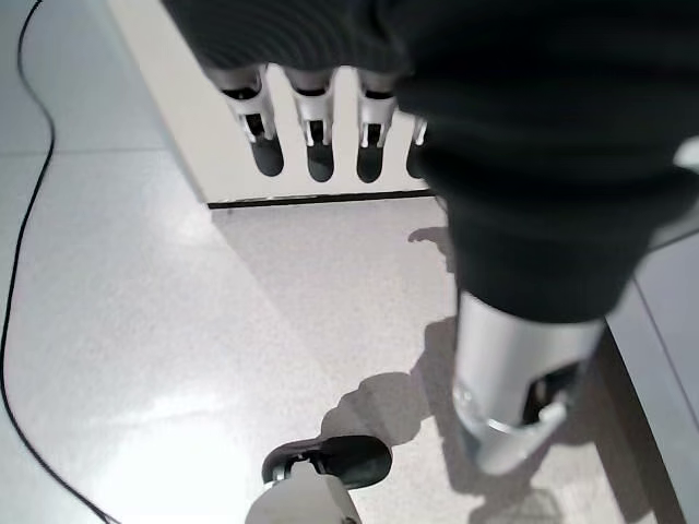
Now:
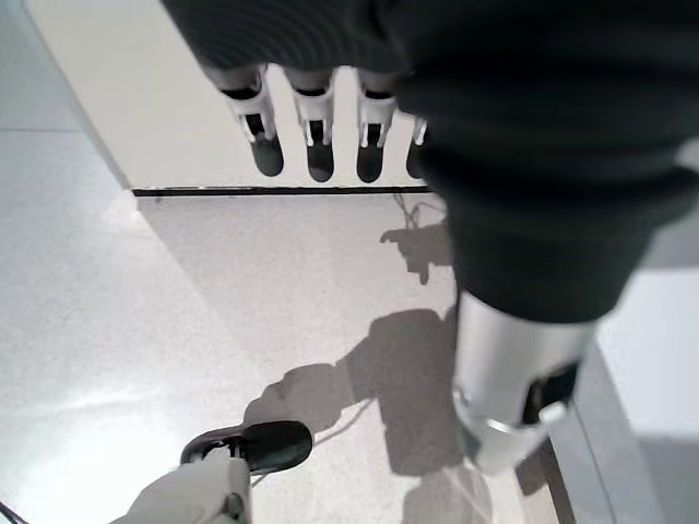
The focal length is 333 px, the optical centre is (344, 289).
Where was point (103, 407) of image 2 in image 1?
[187, 415]
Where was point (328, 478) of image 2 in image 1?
[409, 497]
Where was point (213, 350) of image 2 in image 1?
[287, 360]
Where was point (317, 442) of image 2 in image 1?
[395, 458]
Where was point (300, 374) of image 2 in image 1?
[374, 385]
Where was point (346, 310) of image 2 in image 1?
[418, 319]
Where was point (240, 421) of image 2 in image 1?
[317, 434]
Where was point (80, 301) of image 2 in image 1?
[163, 312]
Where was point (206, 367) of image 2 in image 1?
[281, 377]
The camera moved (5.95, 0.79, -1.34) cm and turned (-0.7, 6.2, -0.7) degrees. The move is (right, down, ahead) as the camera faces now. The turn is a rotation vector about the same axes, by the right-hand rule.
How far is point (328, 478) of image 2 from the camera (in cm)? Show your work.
In image 1: (409, 497)
Lens distortion: small
Corrected for the turn = (409, 497) rotated by (0.7, -6.2, 0.7) degrees = (369, 489)
Shift in x = 369 - 328 = 41 px
Pixels from centre = 369 - 344 = 25 px
Depth = (focal length * move right - pixels from centre * move ahead) / shift = (333 * 5.95 - 25 * (-1.34)) / 41 = (1981.35 - (-33.5)) / 41 = 2014.85 / 41 = 49.1 cm
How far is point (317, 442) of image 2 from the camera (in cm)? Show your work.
In image 1: (395, 458)
Lens distortion: small
Corrected for the turn = (395, 458) rotated by (0.7, -6.2, 0.7) degrees = (356, 452)
Shift in x = 356 - 317 = 39 px
Pixels from centre = 356 - 344 = 12 px
Depth = (focal length * move right - pixels from centre * move ahead) / shift = (333 * 5.95 - 12 * (-1.34)) / 39 = (1981.35 - (-16.08)) / 39 = 1997.43 / 39 = 51.2 cm
